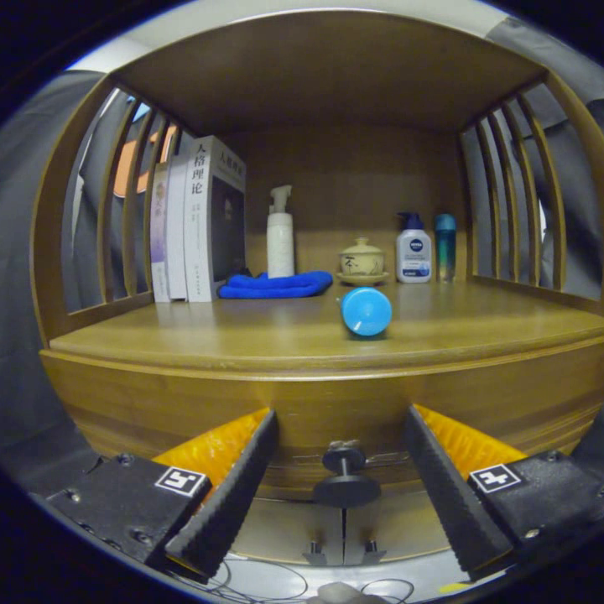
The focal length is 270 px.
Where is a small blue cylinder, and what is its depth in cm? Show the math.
Location: (364, 303)
Edge pixels: (341, 311), (391, 311)
Size in pixels = 391 − 341 = 50 px
Physical size ≈ 3.1 cm
Depth = focal length × physical size ÷ size in pixels = 270 × 3.1 ÷ 50 = 16.7 cm
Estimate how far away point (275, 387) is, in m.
0.13
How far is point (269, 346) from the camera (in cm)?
15.9
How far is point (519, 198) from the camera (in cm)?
30.0
